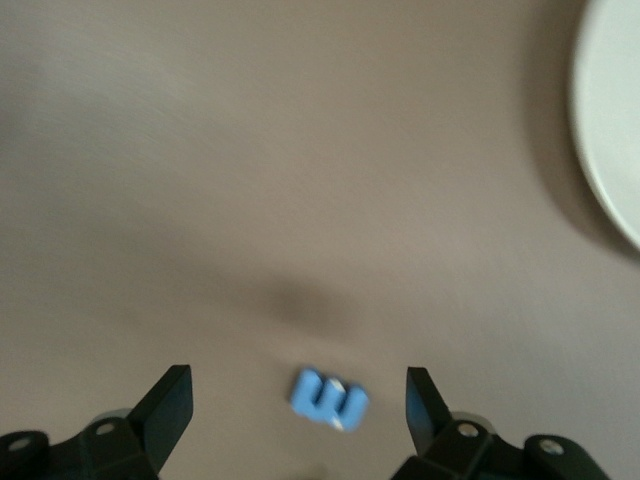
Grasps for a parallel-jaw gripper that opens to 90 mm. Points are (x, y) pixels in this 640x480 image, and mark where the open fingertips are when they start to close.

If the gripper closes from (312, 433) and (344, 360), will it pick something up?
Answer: Yes

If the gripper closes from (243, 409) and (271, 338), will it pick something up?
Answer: No

